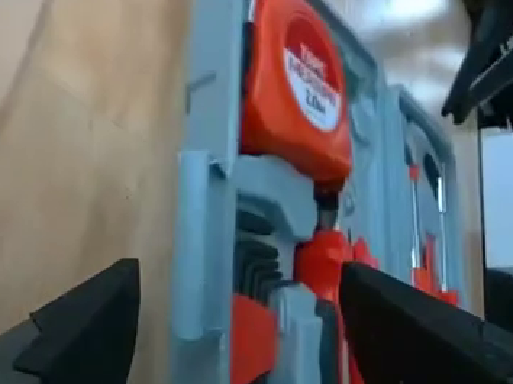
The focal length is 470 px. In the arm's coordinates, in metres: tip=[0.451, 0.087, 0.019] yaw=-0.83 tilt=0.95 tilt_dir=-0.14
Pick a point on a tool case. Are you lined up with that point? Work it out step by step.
Tool case: at (248, 209)
Spot straight below the gripper: (212, 280)
Gap right in the picture ~ 0.020 m
Gap up in the picture ~ 0.020 m
Picture right, in the arm's axes = (cos(yaw), sin(yaw)) = (cos(-0.83), sin(-0.83)) = (0.675, -0.738)
Picture up, in the arm's axes = (-sin(yaw), cos(yaw)) = (0.738, 0.675)
Move = gap right * picture right + gap up * picture up = 0.020 * (0.675, -0.738) + 0.020 * (0.738, 0.675) = (0.028, -0.001) m
New position = tip + move = (0.451, 0.087) + (0.028, -0.001) = (0.479, 0.086) m
Distance to move = sqrt(0.028**2 + (-0.001)**2) = 0.028 m
Lined up (within 0.02 m)? 0.028 >= 0.02, so no
